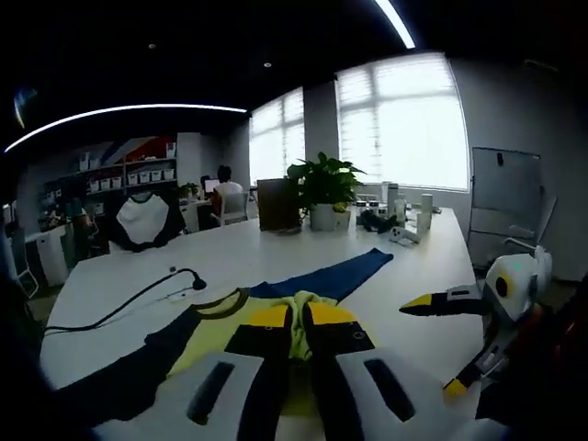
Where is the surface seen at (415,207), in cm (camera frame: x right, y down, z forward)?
(95.2, -8.8, 139.0)

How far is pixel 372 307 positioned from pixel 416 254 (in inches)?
13.10

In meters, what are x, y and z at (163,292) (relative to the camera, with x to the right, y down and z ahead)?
(-0.347, 0.189, 0.369)

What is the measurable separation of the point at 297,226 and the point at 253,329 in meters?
0.934

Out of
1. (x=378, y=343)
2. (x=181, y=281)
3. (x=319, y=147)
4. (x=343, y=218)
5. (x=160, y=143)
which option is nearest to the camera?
(x=378, y=343)

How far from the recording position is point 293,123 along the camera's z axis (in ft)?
10.363

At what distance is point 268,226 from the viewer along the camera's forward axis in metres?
0.964

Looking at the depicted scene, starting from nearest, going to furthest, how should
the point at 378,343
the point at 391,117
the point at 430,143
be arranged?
the point at 378,343 < the point at 430,143 < the point at 391,117

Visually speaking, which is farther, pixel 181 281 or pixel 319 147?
pixel 319 147

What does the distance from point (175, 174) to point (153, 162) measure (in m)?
0.707

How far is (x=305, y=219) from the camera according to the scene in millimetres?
1123

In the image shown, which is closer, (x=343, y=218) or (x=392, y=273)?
(x=392, y=273)

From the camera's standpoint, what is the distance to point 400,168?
2080 mm

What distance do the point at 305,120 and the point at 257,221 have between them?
2.366 m

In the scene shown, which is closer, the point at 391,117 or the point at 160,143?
the point at 391,117

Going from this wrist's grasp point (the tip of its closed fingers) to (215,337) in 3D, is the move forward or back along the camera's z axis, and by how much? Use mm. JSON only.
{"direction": "forward", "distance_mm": 129}

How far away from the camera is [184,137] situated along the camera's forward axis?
4.138 meters

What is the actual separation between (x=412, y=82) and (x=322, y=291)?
2.584 meters

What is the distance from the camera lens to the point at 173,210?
2.919ft

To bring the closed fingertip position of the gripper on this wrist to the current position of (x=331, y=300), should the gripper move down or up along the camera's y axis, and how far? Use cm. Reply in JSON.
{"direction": "down", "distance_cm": 11.6}

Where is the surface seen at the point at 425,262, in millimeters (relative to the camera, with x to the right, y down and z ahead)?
(384, 136, 490)

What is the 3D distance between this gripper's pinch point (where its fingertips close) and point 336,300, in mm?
274

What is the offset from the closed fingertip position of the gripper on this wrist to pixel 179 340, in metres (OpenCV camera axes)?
(-0.204, 0.159, 0.107)

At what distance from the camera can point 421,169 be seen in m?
1.894

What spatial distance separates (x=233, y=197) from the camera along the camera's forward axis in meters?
2.553

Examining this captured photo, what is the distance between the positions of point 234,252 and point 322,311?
2.068 ft

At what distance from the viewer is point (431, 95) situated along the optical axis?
1.532 m
